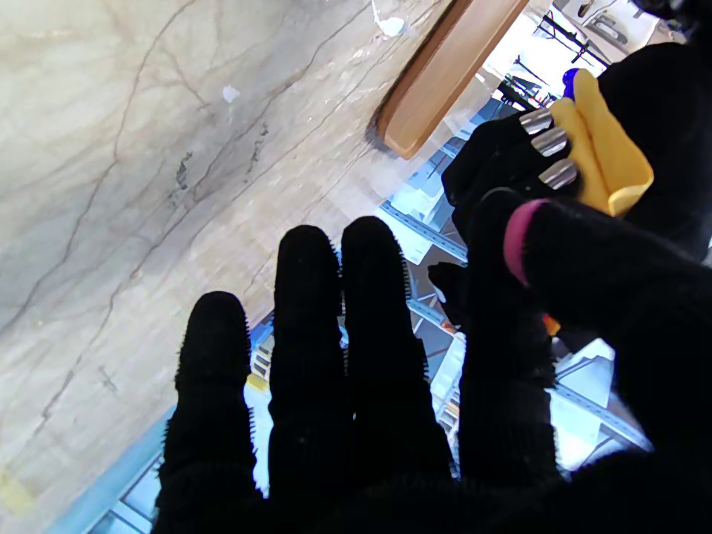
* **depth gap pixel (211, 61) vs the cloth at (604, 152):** 0.038m
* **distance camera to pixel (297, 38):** 0.205m
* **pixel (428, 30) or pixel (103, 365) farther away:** Pixel (428, 30)
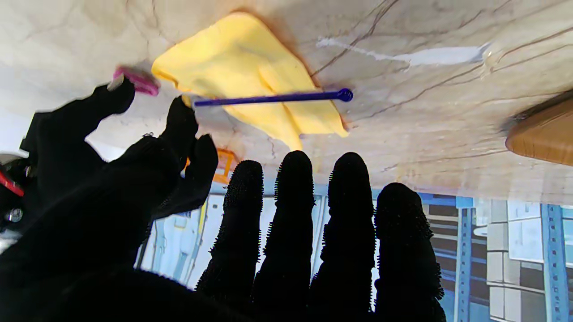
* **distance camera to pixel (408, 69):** 0.144m
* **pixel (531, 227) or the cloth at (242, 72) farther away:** Pixel (531, 227)
